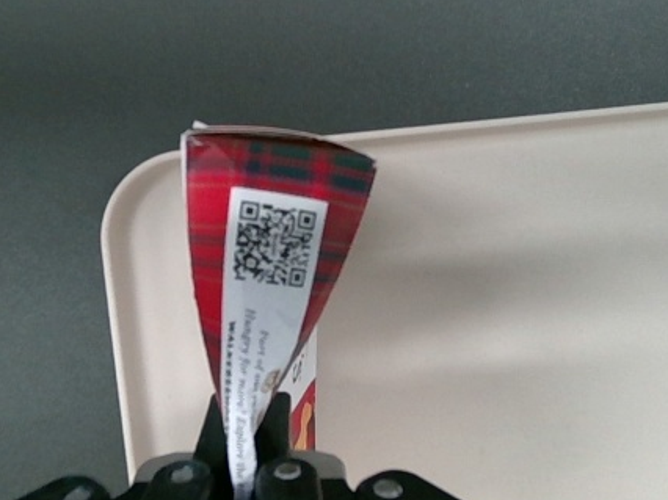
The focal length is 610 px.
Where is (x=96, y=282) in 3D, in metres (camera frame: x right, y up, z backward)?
(-0.097, -0.013, -0.242)

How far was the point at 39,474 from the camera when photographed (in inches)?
9.48

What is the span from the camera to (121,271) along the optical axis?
0.791 ft

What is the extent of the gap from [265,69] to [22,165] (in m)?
0.107

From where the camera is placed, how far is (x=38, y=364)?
0.785ft

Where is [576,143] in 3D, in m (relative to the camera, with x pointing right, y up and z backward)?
(0.107, 0.047, -0.275)

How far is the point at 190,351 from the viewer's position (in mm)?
248

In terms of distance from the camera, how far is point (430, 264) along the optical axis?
264mm

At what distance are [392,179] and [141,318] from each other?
4.71 inches

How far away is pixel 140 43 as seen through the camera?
0.796 ft

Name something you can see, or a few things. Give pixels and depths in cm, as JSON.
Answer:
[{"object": "red cookie box", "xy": [272, 248], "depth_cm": 11.6}, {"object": "tray", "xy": [566, 358], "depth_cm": 27.6}]

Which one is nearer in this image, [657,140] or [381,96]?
[381,96]

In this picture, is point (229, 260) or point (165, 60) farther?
point (165, 60)

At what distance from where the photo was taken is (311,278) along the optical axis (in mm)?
119

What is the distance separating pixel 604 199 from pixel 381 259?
10.4 centimetres

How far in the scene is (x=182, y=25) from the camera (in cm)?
24.5

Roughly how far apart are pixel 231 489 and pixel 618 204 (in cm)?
22.2

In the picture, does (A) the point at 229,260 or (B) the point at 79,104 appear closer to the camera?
(A) the point at 229,260
